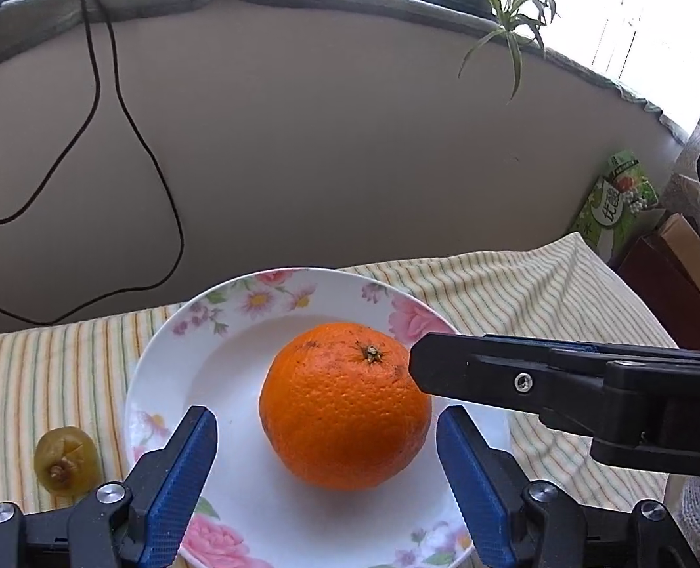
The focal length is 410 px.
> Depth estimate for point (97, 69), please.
about 25.2 cm
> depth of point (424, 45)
about 37.6 cm
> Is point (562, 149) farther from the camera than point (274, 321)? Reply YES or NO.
YES
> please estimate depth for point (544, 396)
about 8.7 cm
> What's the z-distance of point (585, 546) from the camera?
about 5.3 cm
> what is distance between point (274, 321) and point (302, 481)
about 8.8 cm
